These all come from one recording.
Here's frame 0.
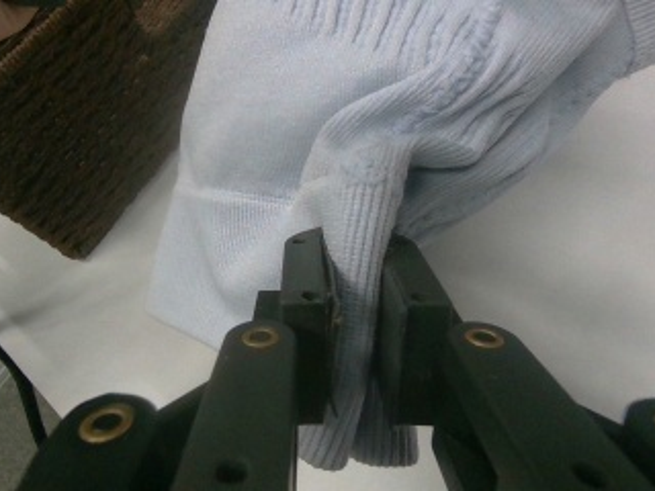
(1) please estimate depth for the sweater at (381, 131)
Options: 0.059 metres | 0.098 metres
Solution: 0.098 metres
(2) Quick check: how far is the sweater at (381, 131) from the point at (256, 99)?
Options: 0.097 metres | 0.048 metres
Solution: 0.048 metres
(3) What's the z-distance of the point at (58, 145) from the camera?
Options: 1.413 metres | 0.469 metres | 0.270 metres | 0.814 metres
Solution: 0.270 metres
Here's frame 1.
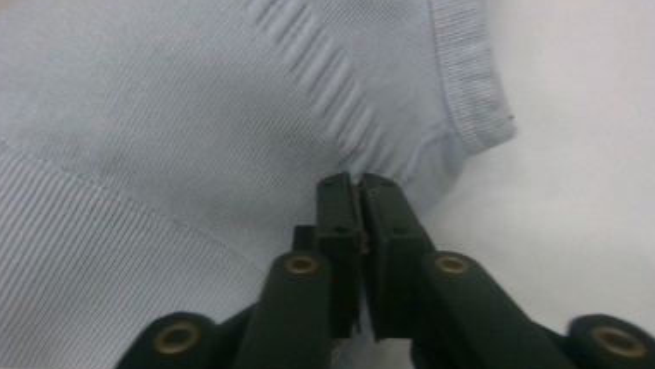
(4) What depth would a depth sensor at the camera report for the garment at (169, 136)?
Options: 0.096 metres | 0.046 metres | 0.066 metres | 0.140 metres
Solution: 0.096 metres
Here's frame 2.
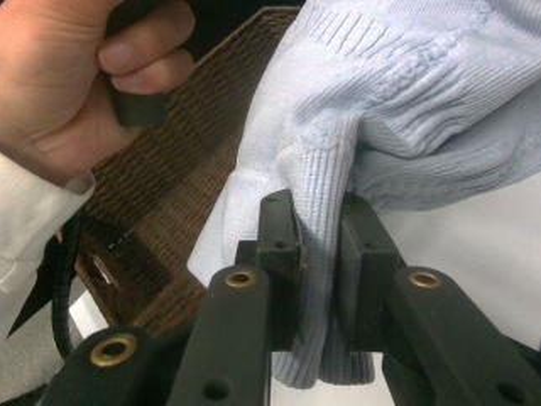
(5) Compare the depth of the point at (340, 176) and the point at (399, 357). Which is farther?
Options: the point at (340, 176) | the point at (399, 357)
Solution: the point at (340, 176)
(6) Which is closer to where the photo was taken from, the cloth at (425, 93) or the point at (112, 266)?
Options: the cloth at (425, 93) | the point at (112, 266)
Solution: the cloth at (425, 93)
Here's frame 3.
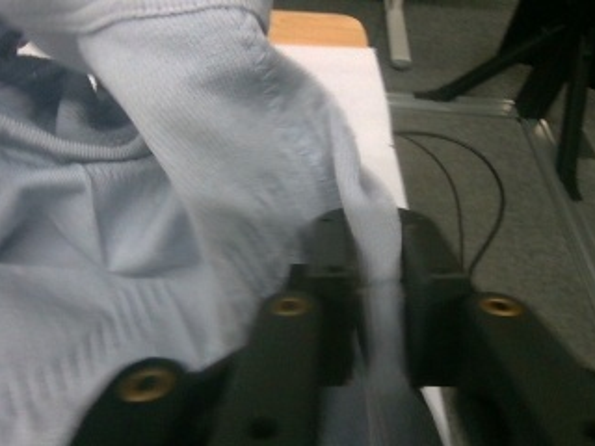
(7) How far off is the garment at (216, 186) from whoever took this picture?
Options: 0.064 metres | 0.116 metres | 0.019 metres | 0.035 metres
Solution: 0.116 metres
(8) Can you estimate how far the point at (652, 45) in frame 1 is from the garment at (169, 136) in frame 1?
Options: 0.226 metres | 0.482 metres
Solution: 0.226 metres
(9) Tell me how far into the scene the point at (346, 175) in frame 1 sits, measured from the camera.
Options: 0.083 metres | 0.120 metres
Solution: 0.120 metres
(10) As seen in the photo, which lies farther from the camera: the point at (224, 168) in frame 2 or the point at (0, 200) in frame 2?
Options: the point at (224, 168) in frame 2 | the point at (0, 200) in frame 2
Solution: the point at (224, 168) in frame 2
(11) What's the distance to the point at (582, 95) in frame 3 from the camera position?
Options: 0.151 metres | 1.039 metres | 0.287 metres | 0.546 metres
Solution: 1.039 metres
